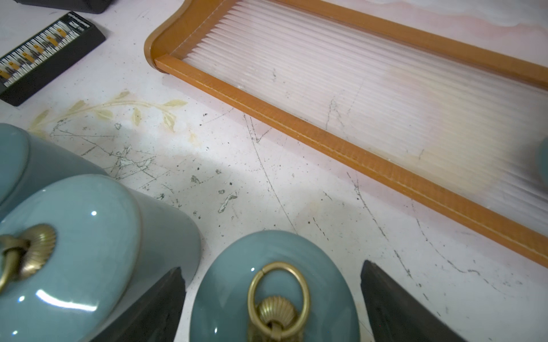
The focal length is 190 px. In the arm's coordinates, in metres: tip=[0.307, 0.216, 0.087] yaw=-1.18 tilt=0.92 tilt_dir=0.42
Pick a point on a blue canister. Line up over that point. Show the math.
Blue canister: pixel (44, 168)
Going straight down, the gripper lands at: (272, 276)
Offset right in the picture: about -0.158 m
Offset up in the picture: about 0.060 m
Picture right, in the arm's axes = (cos(yaw), sin(yaw)) = (cos(-1.18), sin(-1.18)) = (0.381, -0.925)
Picture up, in the arm's axes = (-sin(yaw), cos(yaw)) = (0.925, 0.381)
Move = offset right * picture right + offset up * picture up = -0.158 * (0.381, -0.925) + 0.060 * (0.925, 0.381) = (-0.005, 0.169) m
Target = tip + move = (0.307, 0.216) + (-0.005, 0.169) = (0.302, 0.385) m
Distance to move = sqrt((-0.005)^2 + 0.169^2) = 0.169 m
Lined up before the move (within 0.02 m)? 0.169 >= 0.02, so no
